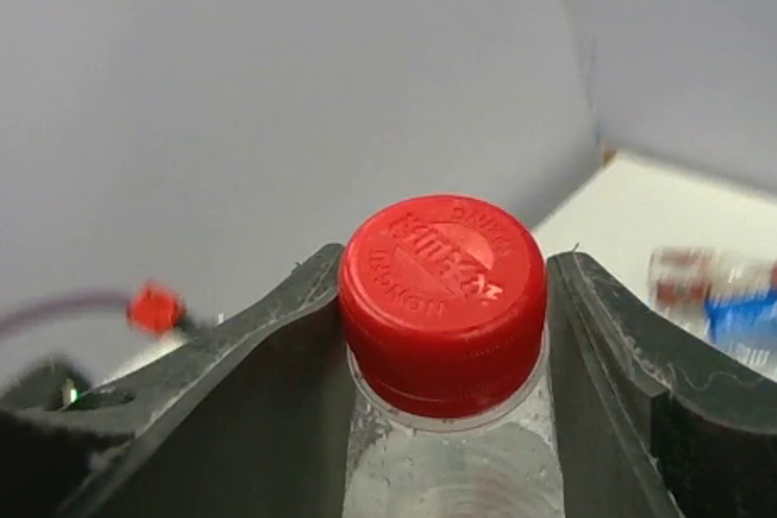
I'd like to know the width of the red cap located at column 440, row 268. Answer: Roughly 1.2 inches.
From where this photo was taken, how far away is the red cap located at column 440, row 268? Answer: Roughly 4.4 inches.
